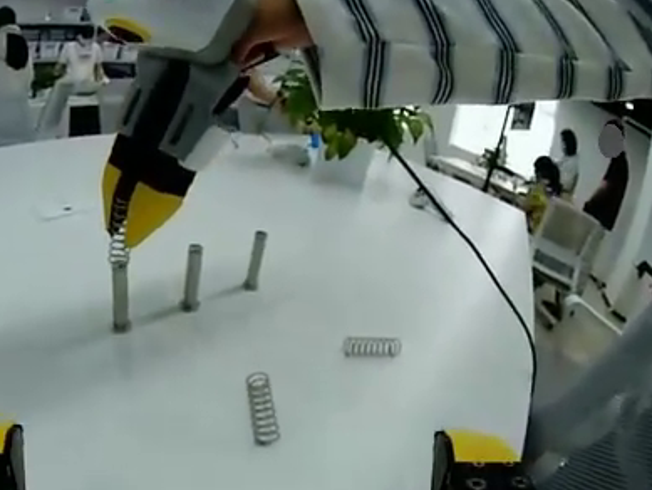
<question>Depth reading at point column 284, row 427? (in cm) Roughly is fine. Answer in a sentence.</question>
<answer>Looking through the camera, point column 284, row 427 is about 21 cm away.</answer>
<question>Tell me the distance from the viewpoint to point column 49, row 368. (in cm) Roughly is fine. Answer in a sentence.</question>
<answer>From where the picture was taken, point column 49, row 368 is about 18 cm away.</answer>
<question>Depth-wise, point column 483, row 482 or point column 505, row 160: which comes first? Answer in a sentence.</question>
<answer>When point column 483, row 482 and point column 505, row 160 are compared by distance to the camera, the closer is point column 483, row 482.</answer>
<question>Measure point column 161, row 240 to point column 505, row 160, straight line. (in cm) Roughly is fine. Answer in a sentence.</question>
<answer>Taking depth into account, point column 161, row 240 and point column 505, row 160 are 314 cm apart.</answer>
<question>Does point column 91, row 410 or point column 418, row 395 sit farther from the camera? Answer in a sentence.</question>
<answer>As for point column 91, row 410 and point column 418, row 395, the farther away is point column 418, row 395.</answer>
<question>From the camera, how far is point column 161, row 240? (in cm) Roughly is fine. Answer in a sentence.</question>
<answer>Measured from the camera, point column 161, row 240 is 39 cm away.</answer>
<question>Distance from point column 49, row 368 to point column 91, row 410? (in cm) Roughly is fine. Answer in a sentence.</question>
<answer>Point column 91, row 410 and point column 49, row 368 are 5 cm apart.</answer>
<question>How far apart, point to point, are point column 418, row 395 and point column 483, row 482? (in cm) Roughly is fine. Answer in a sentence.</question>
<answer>distance from point column 418, row 395 to point column 483, row 482 is roughly 21 cm</answer>
